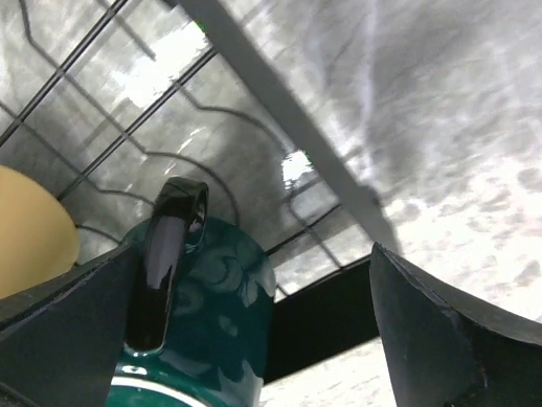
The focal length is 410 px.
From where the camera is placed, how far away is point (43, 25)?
0.604 ft

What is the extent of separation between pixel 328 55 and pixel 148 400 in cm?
15.6

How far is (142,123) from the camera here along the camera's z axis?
207 millimetres

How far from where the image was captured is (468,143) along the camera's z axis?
0.198 meters

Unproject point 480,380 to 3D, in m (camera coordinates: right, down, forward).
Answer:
(0.037, 0.031, 0.072)

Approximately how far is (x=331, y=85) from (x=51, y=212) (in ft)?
0.479

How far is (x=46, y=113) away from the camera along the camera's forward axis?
8.19 inches

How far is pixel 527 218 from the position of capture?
8.58 inches

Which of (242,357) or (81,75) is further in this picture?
(81,75)

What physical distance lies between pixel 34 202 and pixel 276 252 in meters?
0.130

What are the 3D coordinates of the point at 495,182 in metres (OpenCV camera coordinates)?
(0.114, -0.011, 0.208)

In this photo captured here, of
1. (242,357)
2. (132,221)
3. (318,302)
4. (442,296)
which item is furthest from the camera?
(132,221)

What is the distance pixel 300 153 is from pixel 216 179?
0.048 meters

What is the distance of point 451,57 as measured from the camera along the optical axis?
0.583 ft

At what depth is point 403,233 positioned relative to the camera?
23.0 cm

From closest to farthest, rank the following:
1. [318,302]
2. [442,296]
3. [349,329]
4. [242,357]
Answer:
[442,296] → [242,357] → [349,329] → [318,302]

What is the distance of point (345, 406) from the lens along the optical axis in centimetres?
32.6

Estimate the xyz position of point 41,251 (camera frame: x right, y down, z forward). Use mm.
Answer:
(-105, 22, 186)

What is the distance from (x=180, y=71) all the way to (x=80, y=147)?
0.237 feet

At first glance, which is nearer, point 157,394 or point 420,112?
point 157,394

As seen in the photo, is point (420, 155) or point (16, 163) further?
point (16, 163)

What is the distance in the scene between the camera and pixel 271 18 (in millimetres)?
175

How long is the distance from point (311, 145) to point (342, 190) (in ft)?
0.102
